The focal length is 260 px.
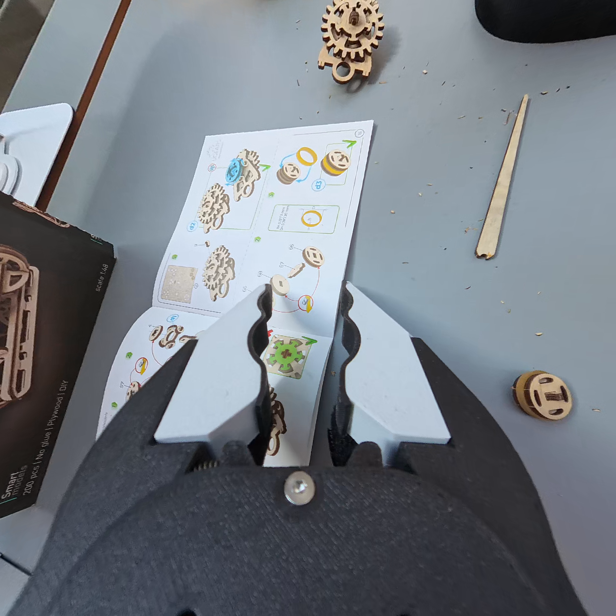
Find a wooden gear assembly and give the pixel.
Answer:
(350, 36)

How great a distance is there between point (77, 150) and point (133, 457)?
35.9 centimetres

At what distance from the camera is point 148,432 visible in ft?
0.210

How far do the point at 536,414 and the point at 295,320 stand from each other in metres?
0.123

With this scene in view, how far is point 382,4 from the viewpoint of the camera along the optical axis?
0.670ft

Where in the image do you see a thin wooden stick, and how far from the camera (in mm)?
[501,183], 144 mm

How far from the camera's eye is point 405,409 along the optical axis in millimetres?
69

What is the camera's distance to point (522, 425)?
4.72 inches

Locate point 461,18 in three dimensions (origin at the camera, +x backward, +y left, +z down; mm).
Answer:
(-181, -108, -202)

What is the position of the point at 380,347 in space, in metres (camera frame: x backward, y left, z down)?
(-0.089, -0.025, 0.014)

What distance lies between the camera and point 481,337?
0.133 metres

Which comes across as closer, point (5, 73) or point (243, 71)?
point (243, 71)

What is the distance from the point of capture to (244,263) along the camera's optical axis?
178 mm

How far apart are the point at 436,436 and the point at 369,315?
0.166 ft

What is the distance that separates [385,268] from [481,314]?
0.056 metres

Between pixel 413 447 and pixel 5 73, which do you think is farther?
pixel 5 73

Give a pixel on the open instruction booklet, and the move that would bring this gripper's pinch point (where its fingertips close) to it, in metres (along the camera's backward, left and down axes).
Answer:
[283,213], offset (-0.030, 0.017, -0.052)

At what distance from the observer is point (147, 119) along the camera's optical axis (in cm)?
25.3

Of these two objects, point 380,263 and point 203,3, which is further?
point 203,3

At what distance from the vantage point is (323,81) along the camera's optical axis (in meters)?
0.202

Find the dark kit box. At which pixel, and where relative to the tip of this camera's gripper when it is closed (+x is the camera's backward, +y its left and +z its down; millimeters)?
(40,350), offset (-23, 182, 43)

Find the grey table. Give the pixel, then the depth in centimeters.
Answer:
[433, 316], 14.1 centimeters
